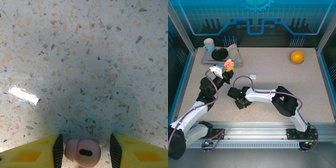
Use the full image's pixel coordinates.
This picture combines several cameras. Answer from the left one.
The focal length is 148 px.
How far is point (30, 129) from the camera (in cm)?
9.2
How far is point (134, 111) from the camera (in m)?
0.087
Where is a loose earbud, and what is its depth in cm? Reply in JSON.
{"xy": [82, 151], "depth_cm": 8.3}
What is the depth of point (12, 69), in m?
0.083
